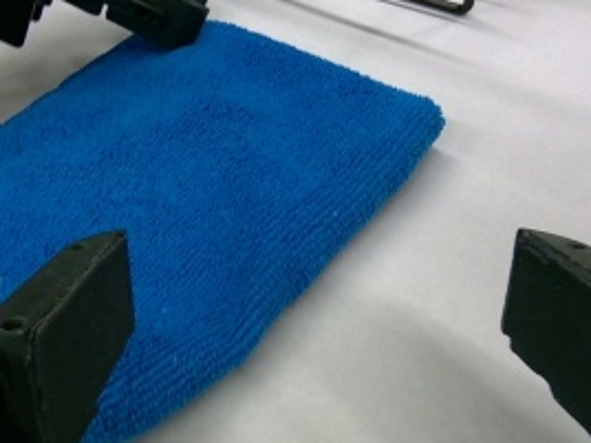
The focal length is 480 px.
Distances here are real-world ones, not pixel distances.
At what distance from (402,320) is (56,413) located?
0.097m

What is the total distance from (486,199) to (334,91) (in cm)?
6.5

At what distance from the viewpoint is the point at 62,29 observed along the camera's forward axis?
26.7 centimetres

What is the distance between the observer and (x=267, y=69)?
0.190 m

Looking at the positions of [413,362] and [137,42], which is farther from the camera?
[137,42]

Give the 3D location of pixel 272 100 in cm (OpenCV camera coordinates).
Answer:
(-0.9, -4.6, 18.0)

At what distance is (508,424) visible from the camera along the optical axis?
0.118 m

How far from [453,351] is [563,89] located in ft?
0.360

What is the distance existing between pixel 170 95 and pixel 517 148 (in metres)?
0.131

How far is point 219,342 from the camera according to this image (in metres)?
0.126

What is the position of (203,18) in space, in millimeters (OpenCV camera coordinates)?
(-41, -90, 211)

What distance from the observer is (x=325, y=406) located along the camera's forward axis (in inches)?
5.02

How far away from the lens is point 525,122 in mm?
171

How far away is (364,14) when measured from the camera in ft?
0.735

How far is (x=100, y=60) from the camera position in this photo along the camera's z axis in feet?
0.708

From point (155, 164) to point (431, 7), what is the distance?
14.3cm

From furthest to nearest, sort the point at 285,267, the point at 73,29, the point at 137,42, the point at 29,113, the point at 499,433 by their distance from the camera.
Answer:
the point at 73,29 → the point at 137,42 → the point at 29,113 → the point at 285,267 → the point at 499,433

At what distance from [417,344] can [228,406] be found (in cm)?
5.5

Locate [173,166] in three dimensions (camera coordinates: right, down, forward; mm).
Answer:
(-44, -20, 170)

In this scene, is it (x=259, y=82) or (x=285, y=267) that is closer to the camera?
(x=285, y=267)

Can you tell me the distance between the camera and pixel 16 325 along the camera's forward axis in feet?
0.205

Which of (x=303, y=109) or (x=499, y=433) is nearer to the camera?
(x=499, y=433)

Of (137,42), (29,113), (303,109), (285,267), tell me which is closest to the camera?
(285,267)
